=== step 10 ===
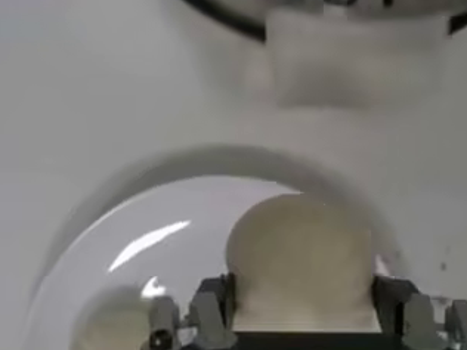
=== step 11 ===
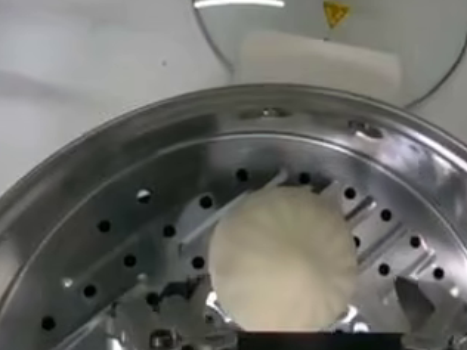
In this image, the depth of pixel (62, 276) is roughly twenty-five centimetres.
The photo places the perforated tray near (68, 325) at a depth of twenty-five centimetres.
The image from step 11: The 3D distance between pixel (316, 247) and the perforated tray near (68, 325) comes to thirteen centimetres.
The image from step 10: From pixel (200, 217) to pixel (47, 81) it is seventeen centimetres.
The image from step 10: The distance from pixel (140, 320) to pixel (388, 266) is twenty-one centimetres.
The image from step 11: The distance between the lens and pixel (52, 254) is twenty-five centimetres.
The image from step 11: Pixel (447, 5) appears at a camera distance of forty-six centimetres.
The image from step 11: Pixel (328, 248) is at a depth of twenty-two centimetres.
